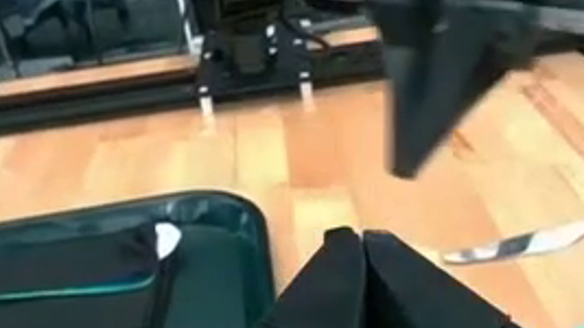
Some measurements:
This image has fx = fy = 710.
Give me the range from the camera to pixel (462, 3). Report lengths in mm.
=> 294 millimetres
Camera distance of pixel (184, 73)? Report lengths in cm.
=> 85.8 centimetres
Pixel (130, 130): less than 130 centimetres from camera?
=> Yep
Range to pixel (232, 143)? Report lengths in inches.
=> 27.3 inches
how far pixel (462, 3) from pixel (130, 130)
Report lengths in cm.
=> 53.0 centimetres
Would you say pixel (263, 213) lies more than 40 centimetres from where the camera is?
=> Yep
